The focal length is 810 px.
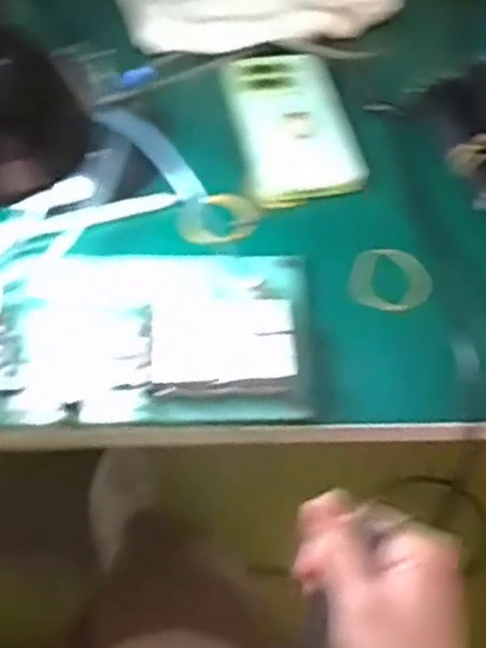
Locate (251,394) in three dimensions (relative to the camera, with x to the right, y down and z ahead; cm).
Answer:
(0.6, 4.1, 48.7)

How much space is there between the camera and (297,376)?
0.492 metres

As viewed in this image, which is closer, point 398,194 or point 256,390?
point 256,390

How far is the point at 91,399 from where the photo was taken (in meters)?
0.481

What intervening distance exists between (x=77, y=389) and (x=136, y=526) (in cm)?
63.5

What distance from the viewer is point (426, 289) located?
1.782 feet

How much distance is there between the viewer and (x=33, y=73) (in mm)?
382

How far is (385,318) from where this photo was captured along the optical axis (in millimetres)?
534

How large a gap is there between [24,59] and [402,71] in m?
0.370

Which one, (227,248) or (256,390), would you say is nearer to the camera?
(256,390)

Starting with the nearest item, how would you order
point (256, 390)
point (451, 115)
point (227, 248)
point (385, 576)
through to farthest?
point (385, 576) < point (256, 390) < point (227, 248) < point (451, 115)

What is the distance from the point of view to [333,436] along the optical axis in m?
0.488

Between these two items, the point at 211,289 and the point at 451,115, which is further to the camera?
the point at 451,115

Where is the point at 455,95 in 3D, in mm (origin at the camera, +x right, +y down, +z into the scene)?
(169, -182, 629)

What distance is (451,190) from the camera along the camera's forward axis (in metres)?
0.583

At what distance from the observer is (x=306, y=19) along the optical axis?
67.0 cm

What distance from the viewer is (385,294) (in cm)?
54.1

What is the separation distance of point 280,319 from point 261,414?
5.9 centimetres

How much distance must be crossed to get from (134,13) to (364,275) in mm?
305

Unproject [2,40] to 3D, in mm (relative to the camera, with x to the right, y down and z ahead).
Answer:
(-110, -130, 366)

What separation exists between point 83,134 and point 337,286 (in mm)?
214

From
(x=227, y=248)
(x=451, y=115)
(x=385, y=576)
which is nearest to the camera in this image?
(x=385, y=576)

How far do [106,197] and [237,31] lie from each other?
21.5 cm
